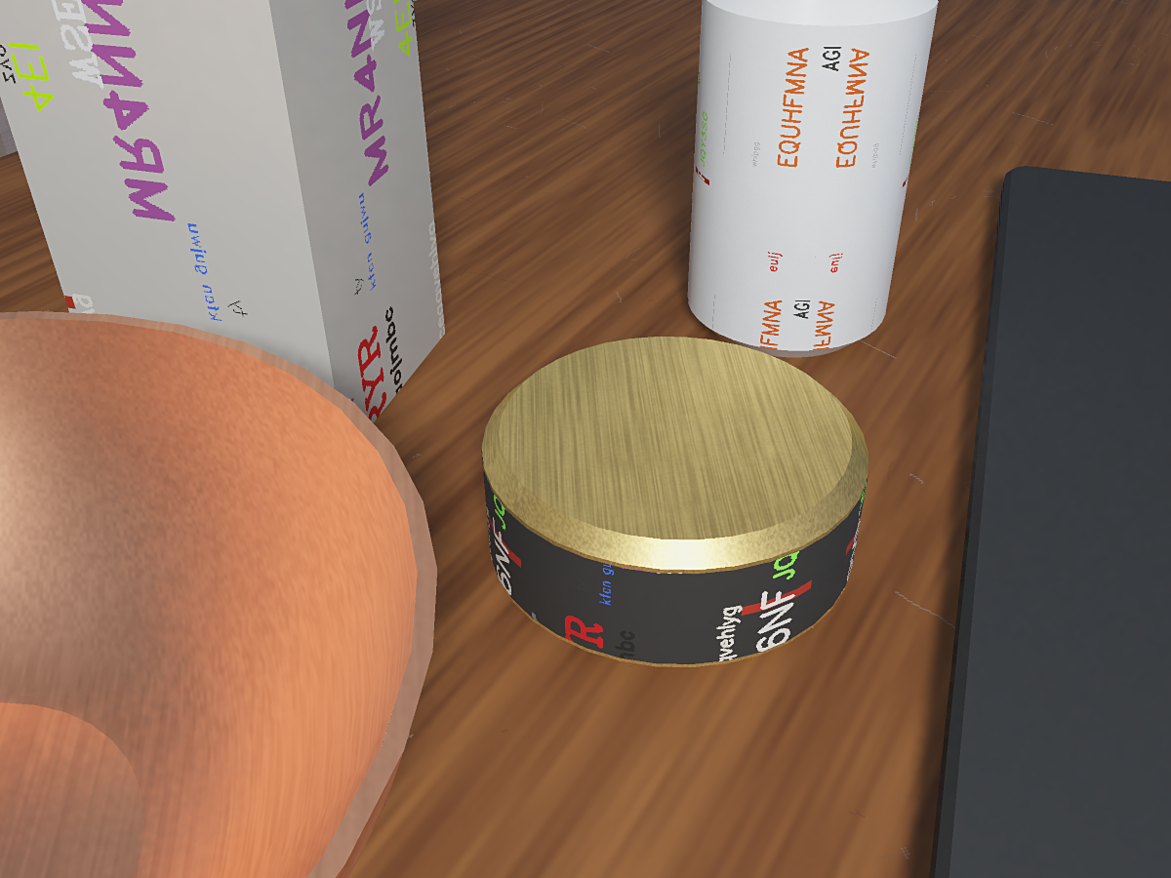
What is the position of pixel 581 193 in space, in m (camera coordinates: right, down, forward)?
(-0.002, -0.096, 0.434)

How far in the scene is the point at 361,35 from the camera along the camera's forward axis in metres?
0.264

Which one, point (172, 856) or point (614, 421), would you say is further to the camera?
point (614, 421)

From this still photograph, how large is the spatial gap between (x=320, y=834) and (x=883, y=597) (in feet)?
0.451

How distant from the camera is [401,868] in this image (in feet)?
0.640

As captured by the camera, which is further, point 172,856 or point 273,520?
point 273,520

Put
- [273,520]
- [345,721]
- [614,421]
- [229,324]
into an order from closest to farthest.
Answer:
[345,721] < [273,520] < [614,421] < [229,324]

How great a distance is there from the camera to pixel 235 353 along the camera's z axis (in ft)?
0.724

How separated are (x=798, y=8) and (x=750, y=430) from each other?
4.33 inches

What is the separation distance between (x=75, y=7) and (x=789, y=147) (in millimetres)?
172

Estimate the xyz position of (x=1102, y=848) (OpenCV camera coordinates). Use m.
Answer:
(0.086, 0.068, 0.183)

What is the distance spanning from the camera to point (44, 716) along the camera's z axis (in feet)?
0.717

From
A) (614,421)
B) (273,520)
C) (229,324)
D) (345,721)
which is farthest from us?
(229,324)

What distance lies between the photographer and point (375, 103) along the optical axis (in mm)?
276

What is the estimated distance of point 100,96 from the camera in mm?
251

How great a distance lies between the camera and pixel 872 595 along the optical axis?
250mm

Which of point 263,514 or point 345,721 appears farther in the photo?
point 263,514

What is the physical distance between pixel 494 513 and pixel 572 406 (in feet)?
0.104

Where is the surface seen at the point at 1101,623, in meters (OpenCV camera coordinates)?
(0.105, 0.038, 0.225)

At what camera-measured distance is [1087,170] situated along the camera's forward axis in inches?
17.63

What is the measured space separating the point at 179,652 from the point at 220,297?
94mm

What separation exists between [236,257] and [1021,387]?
20.5 cm

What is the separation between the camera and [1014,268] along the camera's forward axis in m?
0.352
